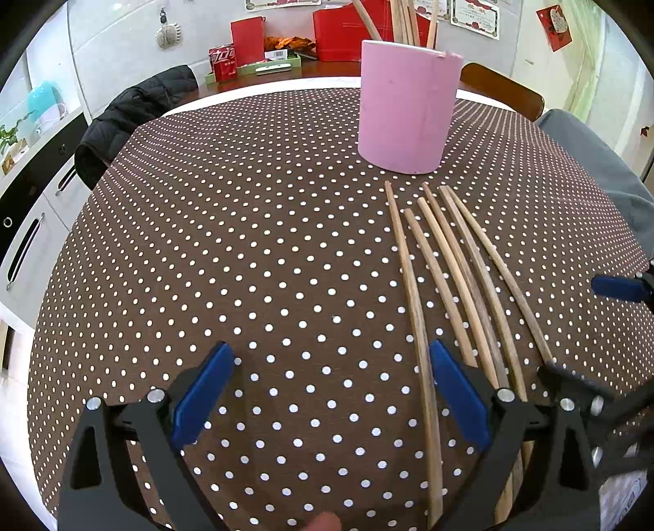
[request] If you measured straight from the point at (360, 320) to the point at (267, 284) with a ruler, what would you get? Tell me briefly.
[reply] roughly 54 millimetres
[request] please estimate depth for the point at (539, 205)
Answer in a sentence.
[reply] The camera is 183 millimetres from the point at (539, 205).
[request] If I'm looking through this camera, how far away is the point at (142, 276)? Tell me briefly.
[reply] Roughly 139 millimetres from the viewpoint.
